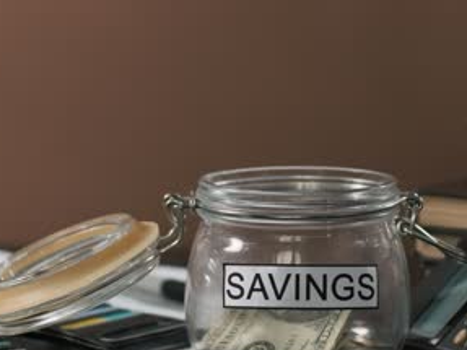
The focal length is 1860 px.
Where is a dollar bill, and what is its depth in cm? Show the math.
Pixel: (277, 336)
Endpoints: (205, 336), (340, 336)
Apparent size = 340 - 205 = 135 px
Physical size ≈ 6.1 cm
Distance from the camera = focal length × physical size / apparent size = 1860 × 6.1 / 135 = 84.0 cm
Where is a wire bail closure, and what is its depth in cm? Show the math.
Pixel: (418, 230)
Endpoints: (401, 205), (464, 262)
Apparent size = √((464 - 401)² + (262 - 205)²) = 85 px
Physical size ≈ 4.0 cm
Distance from the camera = focal length × physical size / apparent size = 1860 × 4.0 / 85 = 87.5 cm
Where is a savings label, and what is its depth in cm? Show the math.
Pixel: (300, 287)
Endpoints: (223, 285), (378, 287)
Apparent size = √((378 - 223)² + (287 - 285)²) = 155 px
Physical size ≈ 6.8 cm
Distance from the camera = focal length × physical size / apparent size = 1860 × 6.8 / 155 = 81.6 cm
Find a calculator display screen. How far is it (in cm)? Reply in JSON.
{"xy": [458, 290], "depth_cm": 88.3}
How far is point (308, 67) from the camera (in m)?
1.140
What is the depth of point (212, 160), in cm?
115.4
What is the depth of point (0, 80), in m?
1.144
